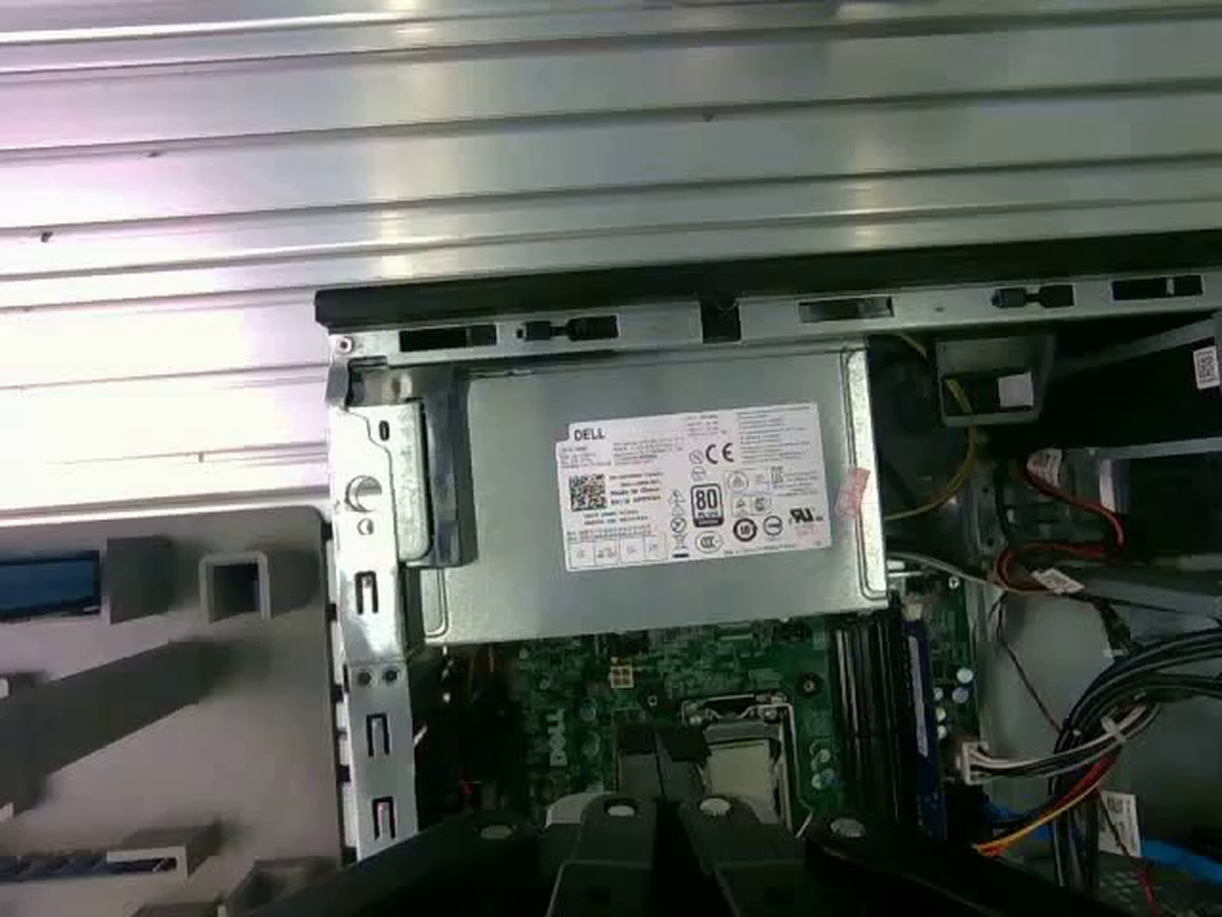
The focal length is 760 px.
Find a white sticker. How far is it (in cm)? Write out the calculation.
Pixel: (669, 488)
Edges: (561, 498), (823, 474)
Span in the image = √((823 - 561)² + (498 - 474)²) = 263 px
Physical span ≈ 7.7 cm
Depth = focal length · physical span / span in the image = 760 · 7.7 / 263 = 22.3 cm
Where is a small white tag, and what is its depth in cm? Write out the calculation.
Pixel: (1117, 803)
Edges: (1119, 793), (1119, 854)
Span in the image = 854 - 793 = 61 px
Physical span ≈ 2.4 cm
Depth = focal length · physical span / span in the image = 760 · 2.4 / 61 = 29.9 cm
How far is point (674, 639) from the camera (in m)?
0.36
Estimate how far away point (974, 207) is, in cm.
38.6
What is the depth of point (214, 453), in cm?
37.4
